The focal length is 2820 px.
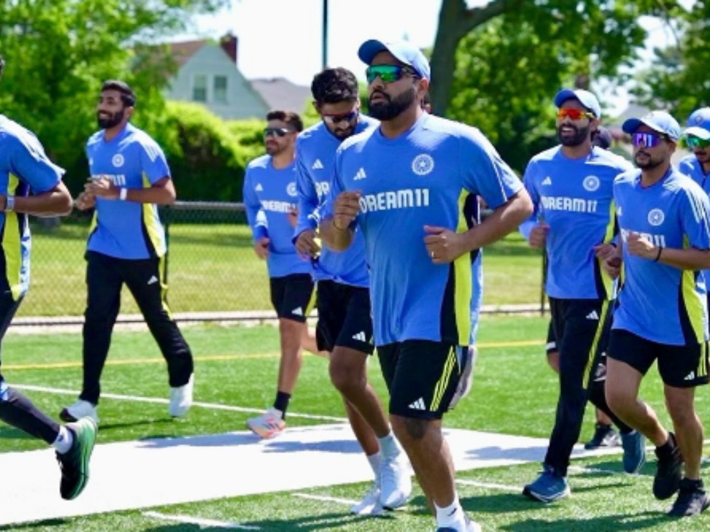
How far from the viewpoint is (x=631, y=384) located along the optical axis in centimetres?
1445

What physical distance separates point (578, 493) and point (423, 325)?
4028 mm

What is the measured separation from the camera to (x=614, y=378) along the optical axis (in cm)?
1455

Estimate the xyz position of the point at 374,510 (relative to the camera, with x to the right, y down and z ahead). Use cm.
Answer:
(10, 122, 1404)

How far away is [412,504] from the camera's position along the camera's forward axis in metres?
14.6

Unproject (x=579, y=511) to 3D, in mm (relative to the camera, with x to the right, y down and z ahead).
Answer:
(1144, 1253, 14348)

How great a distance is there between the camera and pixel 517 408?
21.9 metres

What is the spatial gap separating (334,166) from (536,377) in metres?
13.3

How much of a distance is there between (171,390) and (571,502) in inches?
228

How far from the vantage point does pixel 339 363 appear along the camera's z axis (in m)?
14.2

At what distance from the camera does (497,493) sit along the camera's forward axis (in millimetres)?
15205

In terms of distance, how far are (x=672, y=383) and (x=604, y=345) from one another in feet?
6.36

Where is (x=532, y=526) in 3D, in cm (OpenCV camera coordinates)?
(86, 126, 1359)

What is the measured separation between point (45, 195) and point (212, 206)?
19887 millimetres

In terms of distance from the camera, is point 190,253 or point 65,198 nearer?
point 65,198

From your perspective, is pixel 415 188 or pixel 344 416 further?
pixel 344 416

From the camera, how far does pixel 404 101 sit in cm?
1156

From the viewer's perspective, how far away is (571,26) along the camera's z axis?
67983 mm

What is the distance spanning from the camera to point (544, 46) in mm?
74404

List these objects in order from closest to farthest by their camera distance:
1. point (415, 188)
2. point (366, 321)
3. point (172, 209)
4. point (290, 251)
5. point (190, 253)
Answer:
1. point (415, 188)
2. point (366, 321)
3. point (290, 251)
4. point (172, 209)
5. point (190, 253)

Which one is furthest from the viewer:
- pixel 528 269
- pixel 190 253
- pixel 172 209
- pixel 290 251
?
pixel 528 269

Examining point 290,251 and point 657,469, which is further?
point 290,251

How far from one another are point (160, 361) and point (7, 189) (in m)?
14.0
